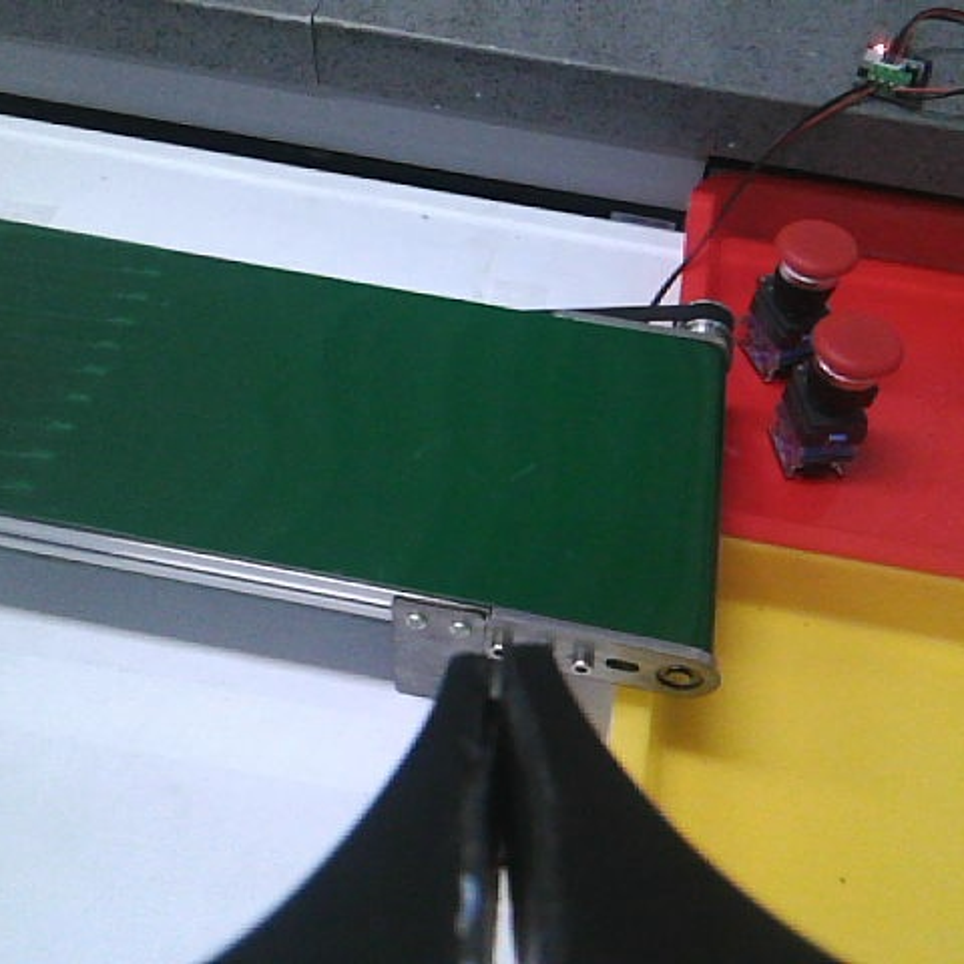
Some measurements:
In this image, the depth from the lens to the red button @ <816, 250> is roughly 18.0 inches.
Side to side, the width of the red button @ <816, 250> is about 1.4 inches.
